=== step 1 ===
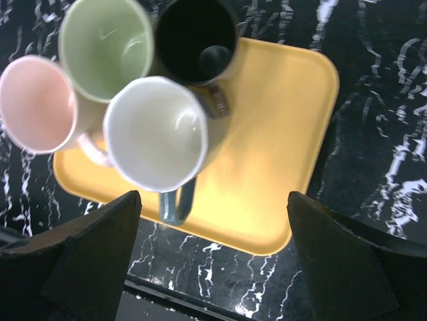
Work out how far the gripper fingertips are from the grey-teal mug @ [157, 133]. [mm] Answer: 93
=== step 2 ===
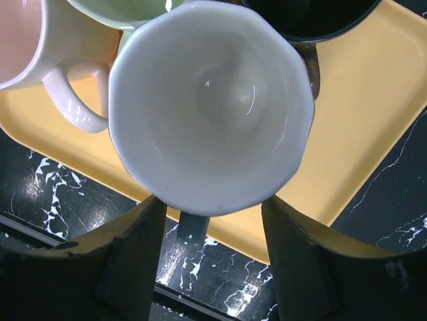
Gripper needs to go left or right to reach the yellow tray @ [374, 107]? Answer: right
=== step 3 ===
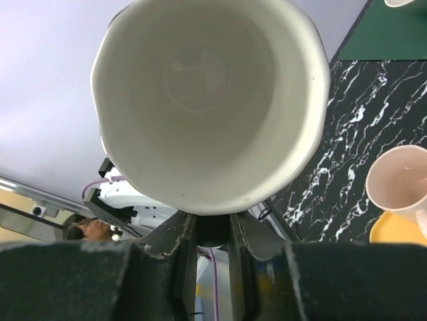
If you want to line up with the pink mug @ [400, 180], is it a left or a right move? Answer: right
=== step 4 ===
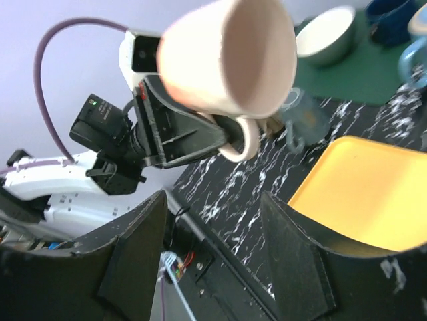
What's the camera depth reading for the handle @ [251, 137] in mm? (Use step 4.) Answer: 209
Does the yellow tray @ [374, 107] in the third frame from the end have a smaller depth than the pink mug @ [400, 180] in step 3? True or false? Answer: True
